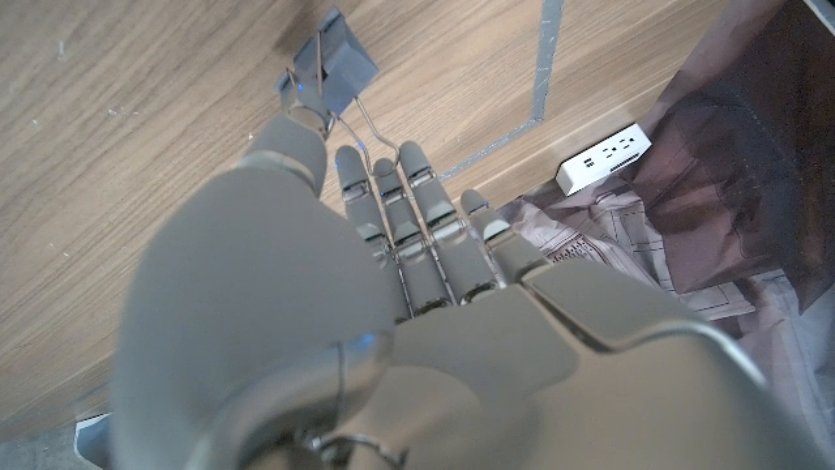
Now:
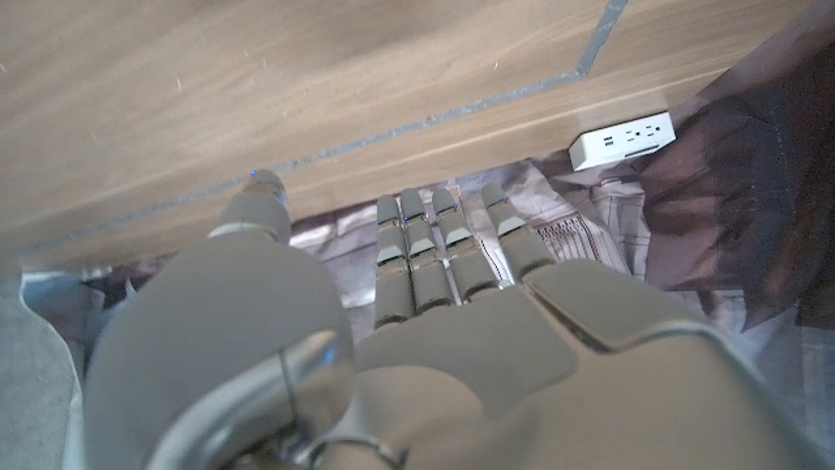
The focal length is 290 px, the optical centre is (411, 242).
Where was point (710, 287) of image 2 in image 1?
[746, 274]
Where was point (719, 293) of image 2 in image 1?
[757, 277]
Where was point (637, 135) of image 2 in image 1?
[614, 150]
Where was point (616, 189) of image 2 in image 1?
[613, 203]
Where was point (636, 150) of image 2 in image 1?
[618, 163]
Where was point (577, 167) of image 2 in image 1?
[568, 192]
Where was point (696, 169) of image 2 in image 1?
[684, 163]
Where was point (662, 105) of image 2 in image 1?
[628, 118]
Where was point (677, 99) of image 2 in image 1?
[641, 111]
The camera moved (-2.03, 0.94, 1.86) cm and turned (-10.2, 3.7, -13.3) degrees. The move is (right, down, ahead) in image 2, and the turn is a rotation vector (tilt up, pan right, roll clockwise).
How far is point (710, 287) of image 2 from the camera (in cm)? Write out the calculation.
Same point in image 1: (746, 274)
Lens distortion: small
Without the rotation = (746, 274) rotated by (10.2, -3.7, 13.3) degrees = (689, 290)
Parallax in x = 689 - 710 = -21 px
Pixels from centre = 689 - 411 = 278 px
Depth = (focal length * move right - pixels from centre * move ahead) / parallax = (290 * (-2.03) - 278 * 1.86) / (-21) = (-588.7 - 517.08) / (-21) = -1105.78 / (-21) = 52.7 cm
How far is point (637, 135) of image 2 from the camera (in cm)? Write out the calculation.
Same point in image 1: (614, 150)
Lens distortion: small, but non-square pixels can throw off triangulation
Depth: about 49.7 cm
